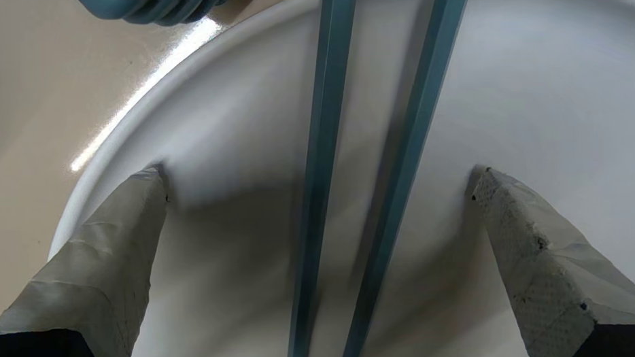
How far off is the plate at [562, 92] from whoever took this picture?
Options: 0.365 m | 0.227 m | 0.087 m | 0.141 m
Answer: 0.141 m
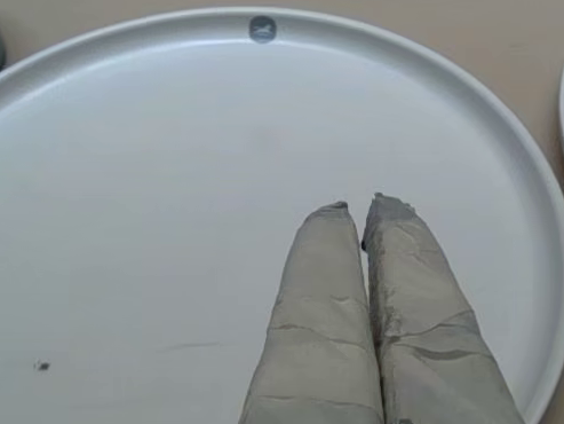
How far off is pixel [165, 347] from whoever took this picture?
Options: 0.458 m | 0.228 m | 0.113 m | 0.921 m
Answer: 0.228 m
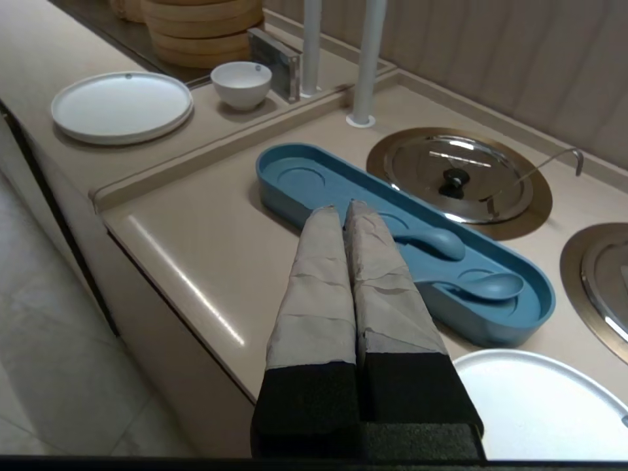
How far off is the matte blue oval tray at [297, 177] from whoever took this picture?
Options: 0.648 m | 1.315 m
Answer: 0.648 m
